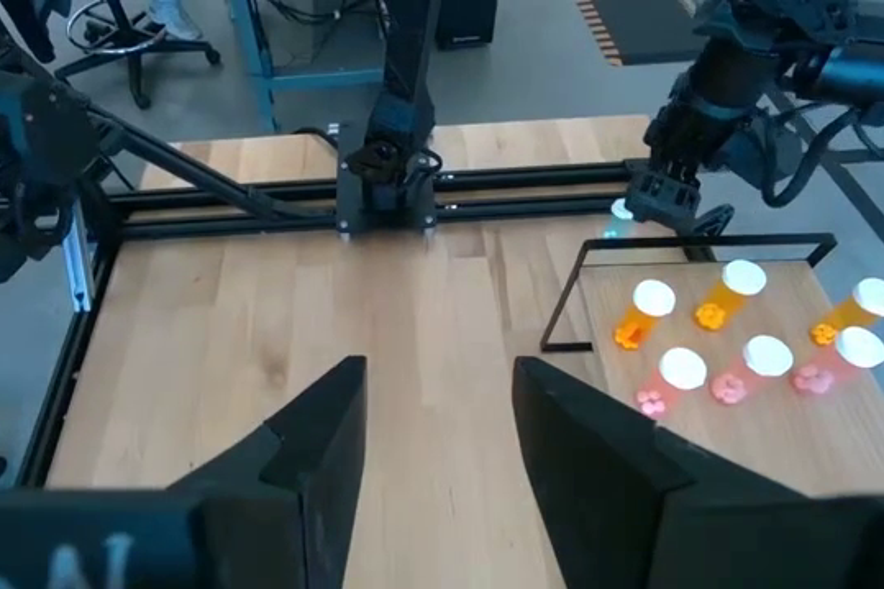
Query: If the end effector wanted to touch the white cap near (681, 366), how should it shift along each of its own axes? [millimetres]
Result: right 180 millimetres, down 109 millimetres, forward 205 millimetres
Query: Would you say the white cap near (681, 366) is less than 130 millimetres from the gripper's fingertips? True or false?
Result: false
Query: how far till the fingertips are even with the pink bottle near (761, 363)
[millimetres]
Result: 204 millimetres
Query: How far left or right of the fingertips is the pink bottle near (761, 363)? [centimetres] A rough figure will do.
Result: right 23 centimetres
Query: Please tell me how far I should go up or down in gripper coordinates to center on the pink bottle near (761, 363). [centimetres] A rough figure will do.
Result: down 11 centimetres
